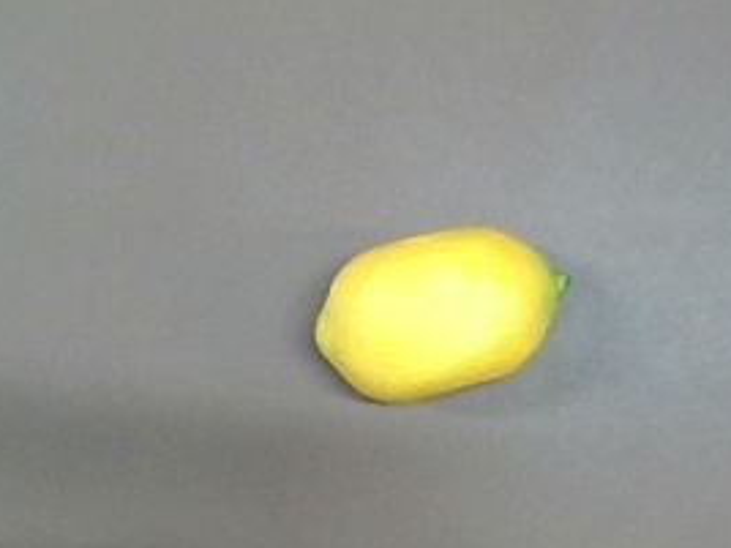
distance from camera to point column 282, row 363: 41.3 centimeters
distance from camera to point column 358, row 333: 36.5 centimeters
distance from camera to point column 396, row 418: 40.7 centimeters
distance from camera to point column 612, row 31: 40.9 centimeters
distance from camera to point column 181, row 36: 42.6 centimeters
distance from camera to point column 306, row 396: 41.1 centimeters
